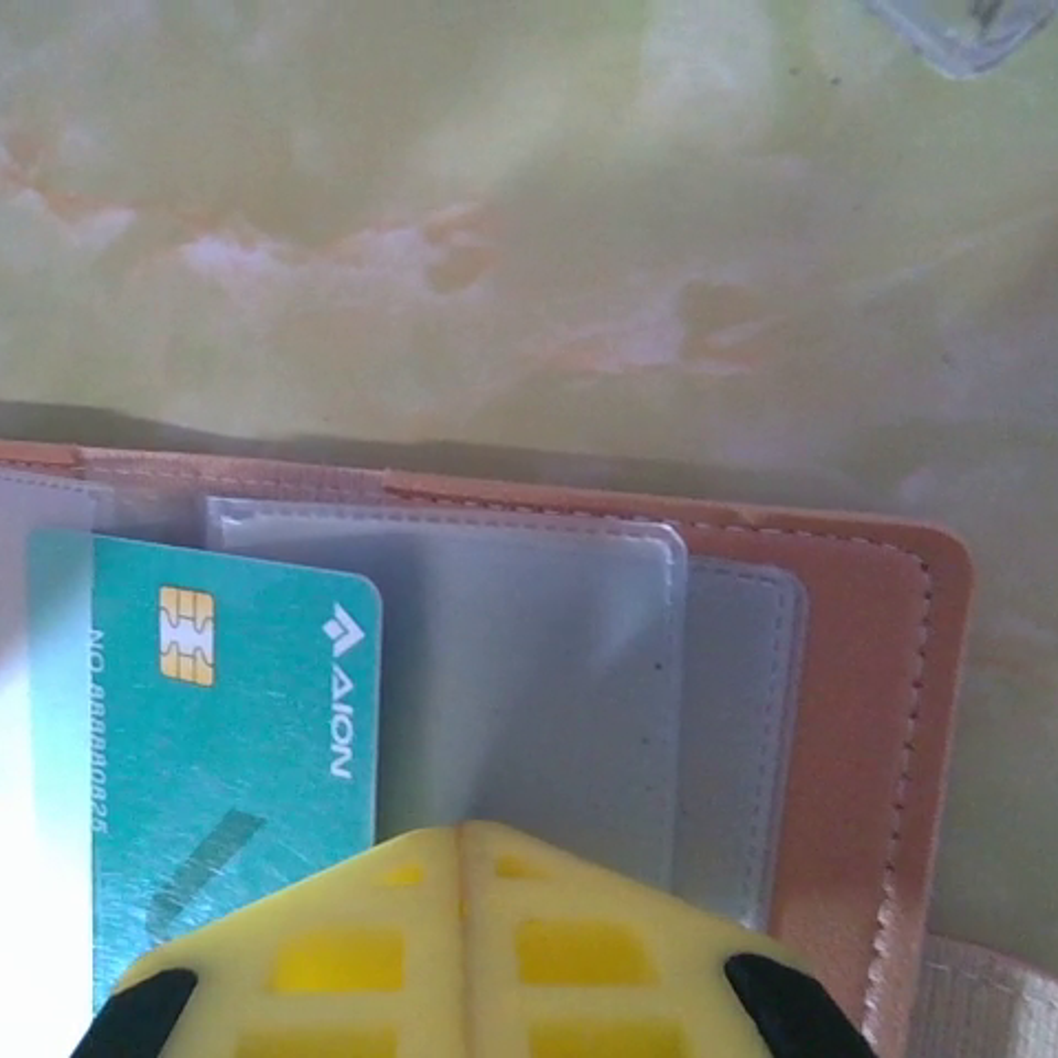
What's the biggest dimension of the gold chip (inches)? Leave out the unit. 0.5
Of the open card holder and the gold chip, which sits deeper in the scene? gold chip
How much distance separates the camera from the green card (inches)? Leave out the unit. 4.3
